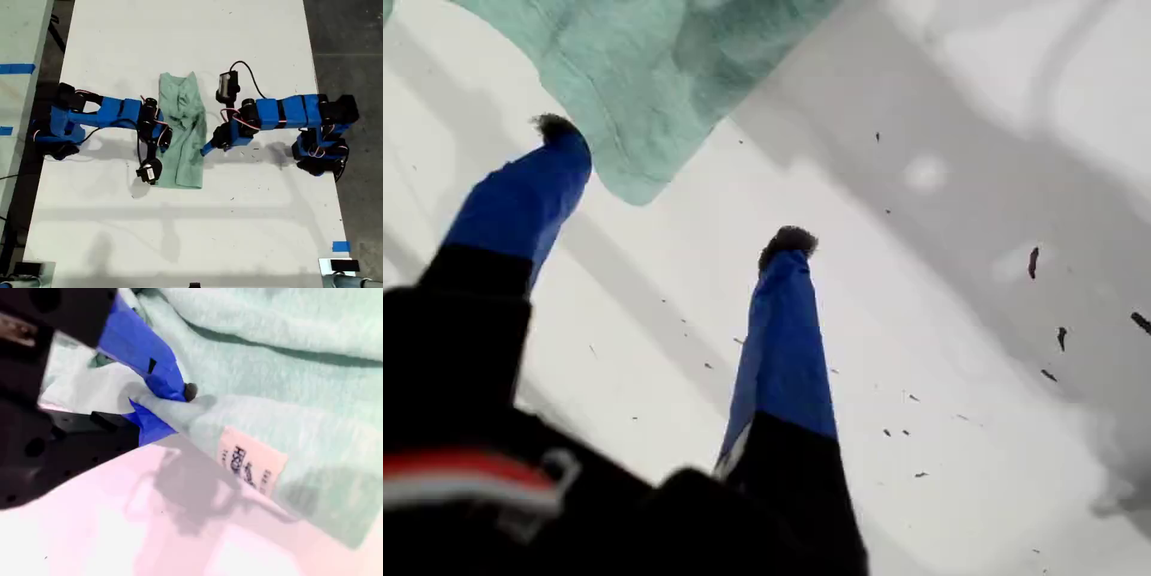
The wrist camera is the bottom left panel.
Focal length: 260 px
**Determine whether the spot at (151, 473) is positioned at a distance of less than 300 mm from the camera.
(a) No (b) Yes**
b

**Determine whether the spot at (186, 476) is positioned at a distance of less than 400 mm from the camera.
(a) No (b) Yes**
b

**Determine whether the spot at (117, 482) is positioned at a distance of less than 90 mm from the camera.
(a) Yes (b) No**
b

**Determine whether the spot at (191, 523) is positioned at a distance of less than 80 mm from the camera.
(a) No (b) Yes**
a

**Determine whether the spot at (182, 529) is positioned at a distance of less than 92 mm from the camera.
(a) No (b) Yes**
a

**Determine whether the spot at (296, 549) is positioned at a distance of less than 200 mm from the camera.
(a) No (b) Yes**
b

